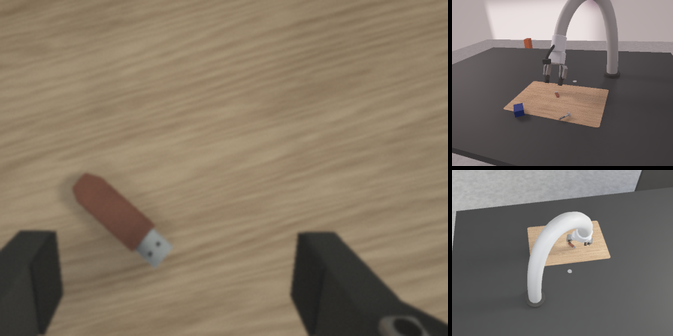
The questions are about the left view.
Q: What's the depth to the plug at pixel (121, 218)?
A: Around 14.2 centimetres
Q: The plug at pixel (121, 218) to the surface at (245, 60), how far?
A: Around 9.3 centimetres
Q: camera to the surface at (235, 229) distance pls
A: Around 15.2 centimetres
Q: Range to the surface at (312, 88)?
A: Around 16.1 centimetres
Q: Find the depth of the surface at (105, 101).
A: Around 15.5 centimetres
Q: depth from camera for the surface at (301, 166)
A: Around 15.6 centimetres
